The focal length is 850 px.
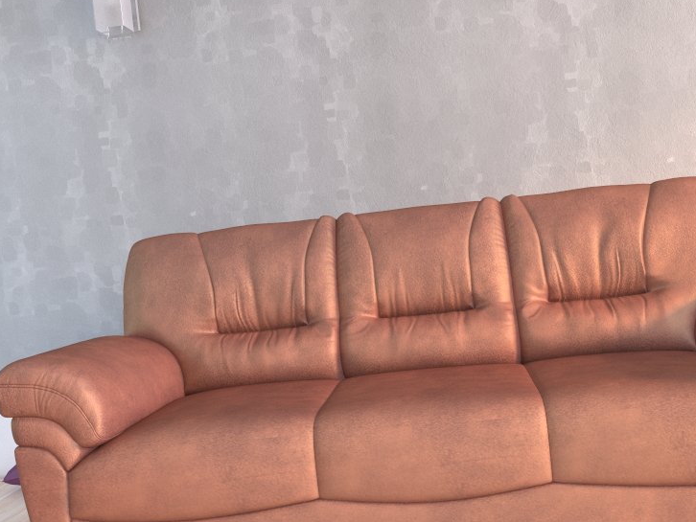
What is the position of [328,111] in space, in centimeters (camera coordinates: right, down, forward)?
(-9, -66, 378)

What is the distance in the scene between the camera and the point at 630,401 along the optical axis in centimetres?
198

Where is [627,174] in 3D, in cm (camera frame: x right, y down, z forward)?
(120, -37, 364)

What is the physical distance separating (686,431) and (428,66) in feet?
7.27

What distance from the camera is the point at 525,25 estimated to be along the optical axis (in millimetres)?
3668

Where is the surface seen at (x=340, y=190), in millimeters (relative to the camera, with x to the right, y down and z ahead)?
(-32, -316, 3786)

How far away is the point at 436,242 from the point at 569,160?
1.21 meters

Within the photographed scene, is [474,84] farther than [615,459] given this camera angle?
Yes

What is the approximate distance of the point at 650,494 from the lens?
1975 mm

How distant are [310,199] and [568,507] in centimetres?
211

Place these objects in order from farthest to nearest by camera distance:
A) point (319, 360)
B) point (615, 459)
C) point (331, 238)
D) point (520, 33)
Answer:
point (520, 33)
point (331, 238)
point (319, 360)
point (615, 459)

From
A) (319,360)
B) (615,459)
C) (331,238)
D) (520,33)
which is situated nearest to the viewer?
(615,459)

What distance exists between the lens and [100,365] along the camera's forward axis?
229 centimetres

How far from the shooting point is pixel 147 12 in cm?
386

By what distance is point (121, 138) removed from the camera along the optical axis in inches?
153

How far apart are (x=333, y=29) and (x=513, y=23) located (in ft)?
2.58

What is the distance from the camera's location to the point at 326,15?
3.77m

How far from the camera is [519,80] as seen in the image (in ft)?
12.1

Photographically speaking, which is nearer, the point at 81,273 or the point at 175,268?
the point at 175,268

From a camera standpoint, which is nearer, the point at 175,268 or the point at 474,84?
the point at 175,268

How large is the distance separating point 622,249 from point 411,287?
0.67 metres

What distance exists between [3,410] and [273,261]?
38.6 inches

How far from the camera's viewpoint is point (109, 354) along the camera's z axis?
95.6 inches
